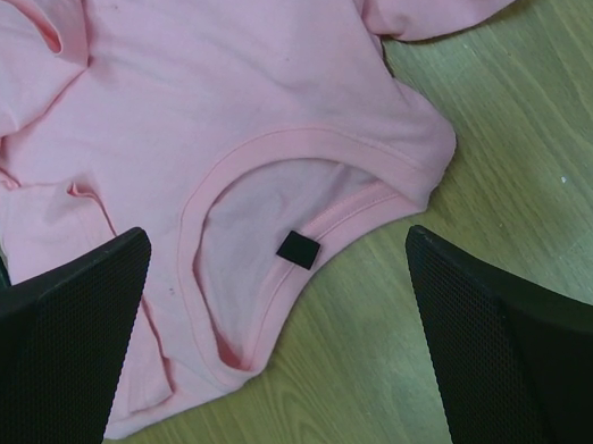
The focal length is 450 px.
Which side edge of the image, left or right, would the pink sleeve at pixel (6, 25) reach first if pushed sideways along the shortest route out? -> left
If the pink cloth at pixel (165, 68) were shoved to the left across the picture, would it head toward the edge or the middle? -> the edge
